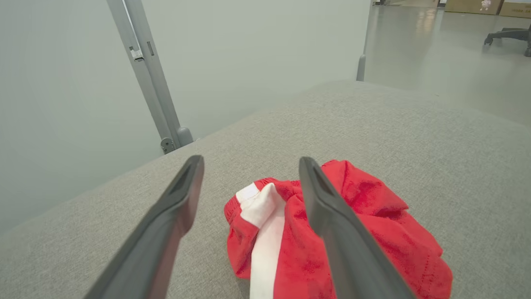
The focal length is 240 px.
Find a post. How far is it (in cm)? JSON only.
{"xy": [147, 81], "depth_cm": 63.2}
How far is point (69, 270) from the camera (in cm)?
24.7
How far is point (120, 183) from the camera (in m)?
0.372
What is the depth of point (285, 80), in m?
0.938
